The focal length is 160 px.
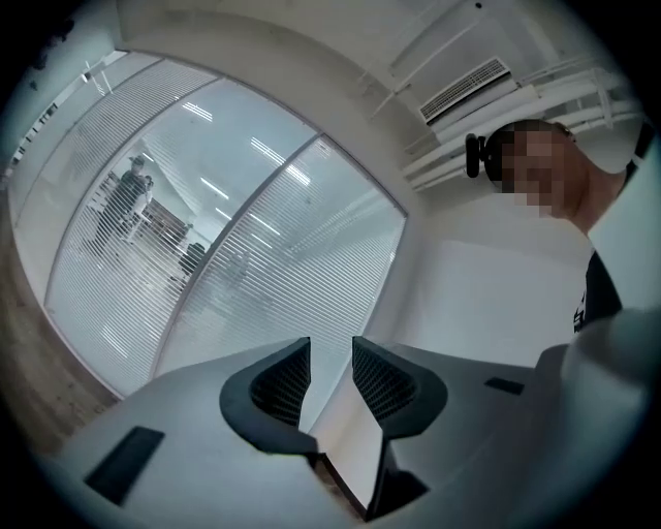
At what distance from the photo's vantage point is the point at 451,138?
91.7cm

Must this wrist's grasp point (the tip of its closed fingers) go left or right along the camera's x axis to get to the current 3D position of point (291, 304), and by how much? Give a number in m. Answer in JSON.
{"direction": "left", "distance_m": 0.215}

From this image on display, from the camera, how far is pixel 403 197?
1.319 m

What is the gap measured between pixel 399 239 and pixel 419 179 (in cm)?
70.5

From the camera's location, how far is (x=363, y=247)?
41.98 inches

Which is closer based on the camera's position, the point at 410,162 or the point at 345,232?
the point at 345,232

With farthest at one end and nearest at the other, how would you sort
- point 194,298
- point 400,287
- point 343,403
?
1. point 400,287
2. point 343,403
3. point 194,298

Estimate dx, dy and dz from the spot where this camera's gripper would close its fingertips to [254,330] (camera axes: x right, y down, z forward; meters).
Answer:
(-0.390, 0.291, 0.599)

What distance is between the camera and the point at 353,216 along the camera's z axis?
1058 millimetres

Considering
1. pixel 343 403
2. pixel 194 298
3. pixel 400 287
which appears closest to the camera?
pixel 194 298

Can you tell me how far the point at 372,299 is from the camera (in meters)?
1.058

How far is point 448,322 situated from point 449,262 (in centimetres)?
48.2

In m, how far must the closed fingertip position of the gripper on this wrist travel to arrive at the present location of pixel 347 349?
0.980

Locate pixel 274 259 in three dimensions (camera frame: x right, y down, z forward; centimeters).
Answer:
(-29.5, -1.3, 79.5)

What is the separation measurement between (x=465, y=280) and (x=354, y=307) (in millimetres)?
818

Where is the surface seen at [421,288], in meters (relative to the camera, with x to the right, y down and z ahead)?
(0.747, 0.216, 1.152)

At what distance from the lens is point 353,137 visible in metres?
1.133

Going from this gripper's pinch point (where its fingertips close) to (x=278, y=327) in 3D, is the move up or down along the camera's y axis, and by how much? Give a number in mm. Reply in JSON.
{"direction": "down", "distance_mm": 288}

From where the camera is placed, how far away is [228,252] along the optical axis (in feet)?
2.277

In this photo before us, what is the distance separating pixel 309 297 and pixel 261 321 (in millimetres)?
287

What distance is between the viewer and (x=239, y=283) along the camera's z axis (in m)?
0.703

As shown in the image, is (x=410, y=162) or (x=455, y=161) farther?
(x=410, y=162)

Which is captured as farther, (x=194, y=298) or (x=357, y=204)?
(x=357, y=204)

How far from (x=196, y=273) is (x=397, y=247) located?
4.412ft

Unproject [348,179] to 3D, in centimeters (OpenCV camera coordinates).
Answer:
(13.8, -61.8, 107.4)

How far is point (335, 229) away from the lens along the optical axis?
3.218ft

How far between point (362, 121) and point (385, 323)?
1869 millimetres
